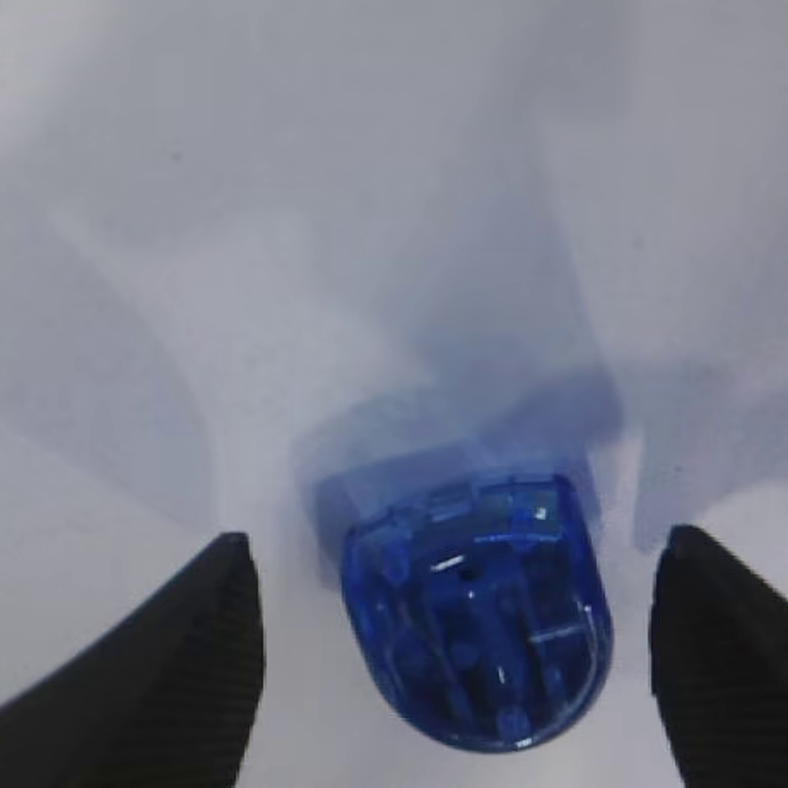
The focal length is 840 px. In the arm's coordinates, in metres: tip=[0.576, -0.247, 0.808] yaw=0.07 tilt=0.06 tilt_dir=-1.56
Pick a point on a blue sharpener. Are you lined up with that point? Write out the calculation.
Blue sharpener: at (476, 605)
Going straight down, the gripper lands at: (453, 554)
Offset right in the image: about 0.004 m
Offset up in the image: about -0.006 m
Image right, in the arm's axes = (cos(yaw), sin(yaw)) = (cos(0.07), sin(0.07)) = (0.998, 0.070)
Image up, in the arm's axes = (-sin(yaw), cos(yaw)) = (-0.070, 0.998)
Move = offset right * image right + offset up * image up = 0.004 * (0.998, 0.070) + (-0.006) * (-0.070, 0.998) = (0.004, -0.006) m
Target = tip + move = (0.576, -0.247) + (0.004, -0.006) = (0.580, -0.253) m
Length of the move = sqrt(0.004^2 + (-0.006)^2) = 0.007 m
Lined up (within 0.02 m)? 0.007 < 0.02, so yes
